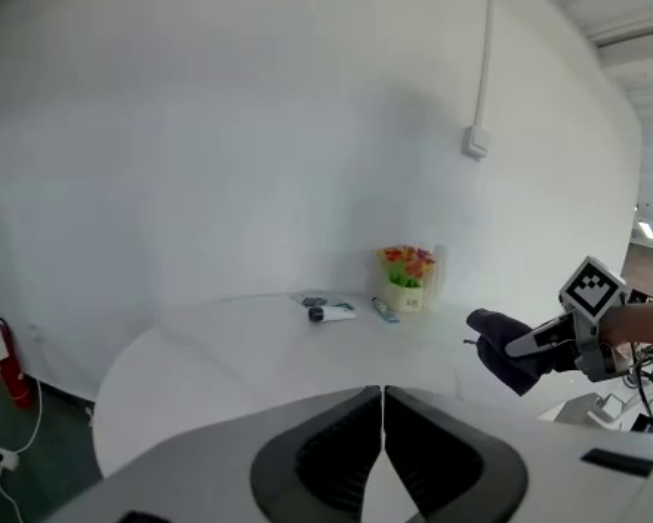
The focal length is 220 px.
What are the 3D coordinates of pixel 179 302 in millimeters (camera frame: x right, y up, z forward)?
(-465, -122, 668)

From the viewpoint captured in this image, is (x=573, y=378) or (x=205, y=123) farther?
(x=205, y=123)

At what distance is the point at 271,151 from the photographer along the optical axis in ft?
1.945

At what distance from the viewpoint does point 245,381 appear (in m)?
0.309

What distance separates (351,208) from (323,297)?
0.883 ft

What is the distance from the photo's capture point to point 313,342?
0.426 meters

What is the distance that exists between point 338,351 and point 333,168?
1.575 ft

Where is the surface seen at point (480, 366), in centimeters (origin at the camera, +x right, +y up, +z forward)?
(31.7, -22.5, 36.9)

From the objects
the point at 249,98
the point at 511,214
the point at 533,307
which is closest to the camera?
the point at 249,98

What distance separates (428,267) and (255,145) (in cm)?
57.4

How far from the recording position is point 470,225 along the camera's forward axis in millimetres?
678

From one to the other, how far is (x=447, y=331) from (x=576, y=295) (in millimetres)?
384

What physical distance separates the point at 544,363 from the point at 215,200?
0.803 m

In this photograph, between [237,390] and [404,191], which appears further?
[404,191]

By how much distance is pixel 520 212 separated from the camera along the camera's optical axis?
2.229 ft

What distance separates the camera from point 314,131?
1.921 feet

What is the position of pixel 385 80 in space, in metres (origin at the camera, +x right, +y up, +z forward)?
(0.148, 0.543, 0.556)

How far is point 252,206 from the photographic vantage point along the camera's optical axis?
0.623 m

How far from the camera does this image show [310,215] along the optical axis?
2.098 feet

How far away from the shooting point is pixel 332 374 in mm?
346

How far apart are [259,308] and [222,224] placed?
27.0cm

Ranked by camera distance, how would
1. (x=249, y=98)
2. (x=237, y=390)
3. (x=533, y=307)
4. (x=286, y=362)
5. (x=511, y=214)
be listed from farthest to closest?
(x=533, y=307) > (x=511, y=214) > (x=249, y=98) > (x=286, y=362) > (x=237, y=390)

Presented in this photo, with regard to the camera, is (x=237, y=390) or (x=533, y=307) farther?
(x=533, y=307)
